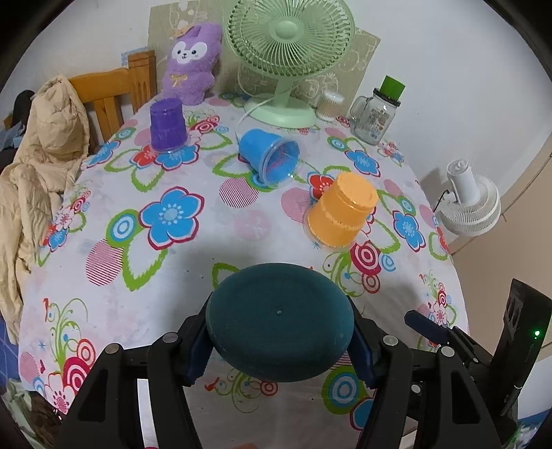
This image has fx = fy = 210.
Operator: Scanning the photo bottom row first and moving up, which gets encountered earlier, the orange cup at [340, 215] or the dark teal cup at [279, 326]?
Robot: The dark teal cup
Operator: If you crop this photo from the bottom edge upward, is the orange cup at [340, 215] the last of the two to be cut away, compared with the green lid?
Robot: No
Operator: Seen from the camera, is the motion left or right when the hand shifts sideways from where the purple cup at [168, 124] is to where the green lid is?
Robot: Right
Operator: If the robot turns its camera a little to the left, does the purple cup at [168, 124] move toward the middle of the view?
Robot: Yes
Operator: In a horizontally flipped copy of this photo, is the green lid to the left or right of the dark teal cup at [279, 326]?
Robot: Left
